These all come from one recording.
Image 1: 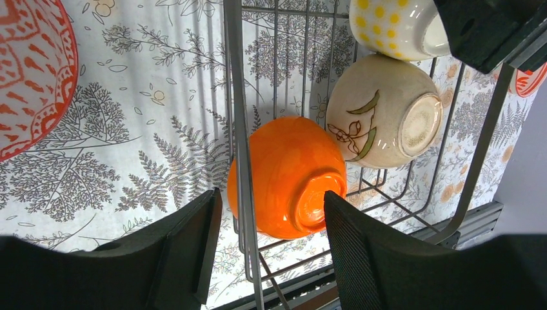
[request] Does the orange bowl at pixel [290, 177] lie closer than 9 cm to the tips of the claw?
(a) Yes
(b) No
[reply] a
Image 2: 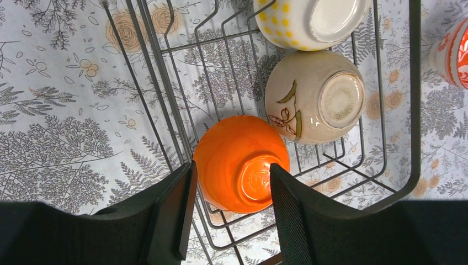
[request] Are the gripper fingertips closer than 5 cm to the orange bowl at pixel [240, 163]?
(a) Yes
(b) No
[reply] b
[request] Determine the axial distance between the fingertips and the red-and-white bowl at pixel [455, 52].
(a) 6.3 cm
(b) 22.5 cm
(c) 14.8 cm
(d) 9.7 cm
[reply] b
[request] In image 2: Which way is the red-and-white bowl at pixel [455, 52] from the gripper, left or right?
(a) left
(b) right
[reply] b
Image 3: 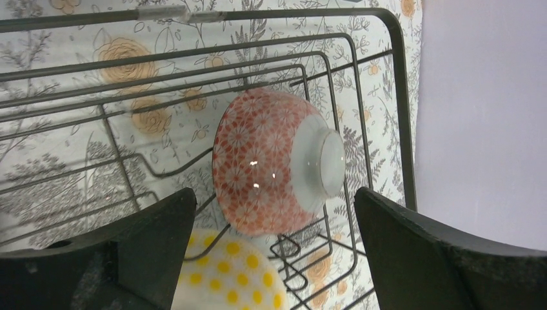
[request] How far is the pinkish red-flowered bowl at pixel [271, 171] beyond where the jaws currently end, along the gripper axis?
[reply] 2.0 cm
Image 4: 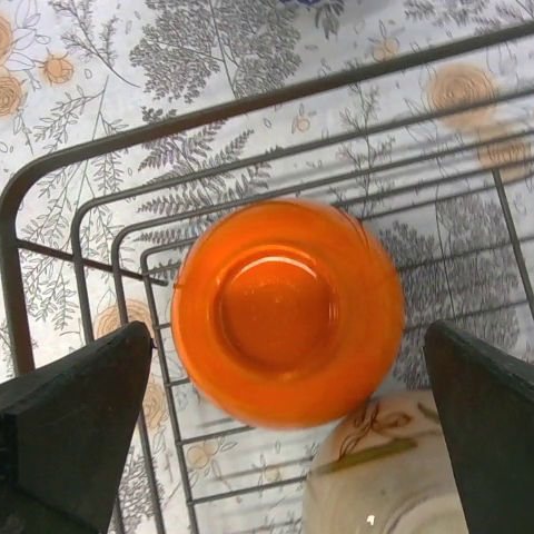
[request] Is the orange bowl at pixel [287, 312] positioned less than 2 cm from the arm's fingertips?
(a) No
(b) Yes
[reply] a
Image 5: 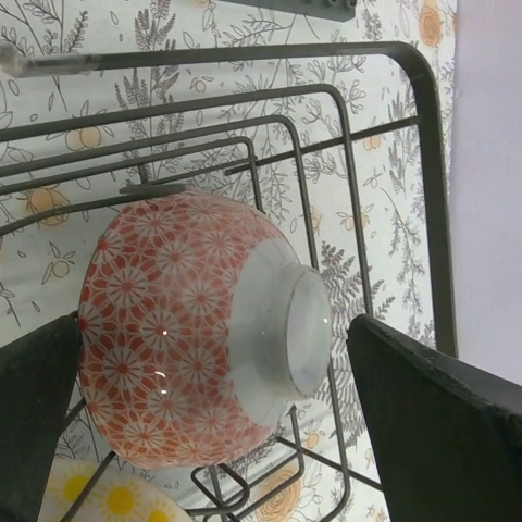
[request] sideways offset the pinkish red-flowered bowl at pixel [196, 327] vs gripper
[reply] 0.5 cm left
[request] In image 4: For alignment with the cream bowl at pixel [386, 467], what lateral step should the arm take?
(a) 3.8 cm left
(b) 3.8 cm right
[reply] b
